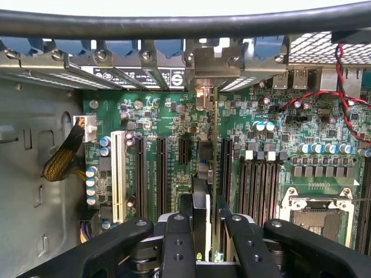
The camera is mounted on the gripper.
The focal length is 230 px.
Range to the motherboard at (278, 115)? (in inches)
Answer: 8.5 inches
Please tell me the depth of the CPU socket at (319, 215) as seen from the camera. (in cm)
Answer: 22.7 centimeters
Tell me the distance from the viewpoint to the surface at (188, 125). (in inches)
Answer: 8.6 inches
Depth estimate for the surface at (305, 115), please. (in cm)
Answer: 21.7 centimeters
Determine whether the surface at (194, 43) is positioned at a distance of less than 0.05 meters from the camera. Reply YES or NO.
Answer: NO
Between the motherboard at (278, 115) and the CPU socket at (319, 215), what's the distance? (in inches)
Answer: 4.3 inches
